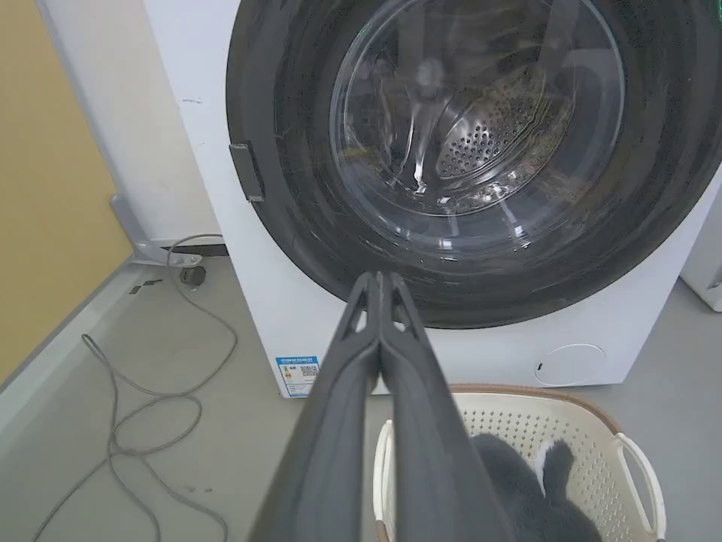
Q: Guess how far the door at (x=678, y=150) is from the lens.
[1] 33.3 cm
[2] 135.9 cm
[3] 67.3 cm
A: [1]
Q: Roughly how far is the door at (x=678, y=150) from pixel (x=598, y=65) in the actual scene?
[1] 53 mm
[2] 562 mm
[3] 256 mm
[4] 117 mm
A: [4]
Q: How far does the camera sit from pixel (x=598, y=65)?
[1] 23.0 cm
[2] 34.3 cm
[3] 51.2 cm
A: [2]
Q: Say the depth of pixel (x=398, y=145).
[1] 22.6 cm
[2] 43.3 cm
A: [2]
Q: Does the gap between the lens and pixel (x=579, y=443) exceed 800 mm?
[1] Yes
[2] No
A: [2]
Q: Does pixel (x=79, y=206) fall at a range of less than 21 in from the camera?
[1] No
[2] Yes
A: [1]
